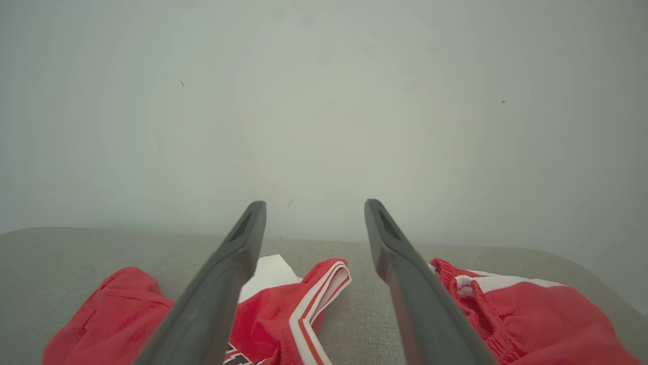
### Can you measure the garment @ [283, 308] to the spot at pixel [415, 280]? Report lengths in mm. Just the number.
166

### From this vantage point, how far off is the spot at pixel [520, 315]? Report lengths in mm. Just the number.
225

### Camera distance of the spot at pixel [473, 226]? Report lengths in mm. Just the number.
496

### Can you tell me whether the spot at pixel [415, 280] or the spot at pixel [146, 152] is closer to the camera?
spot at pixel [415, 280]

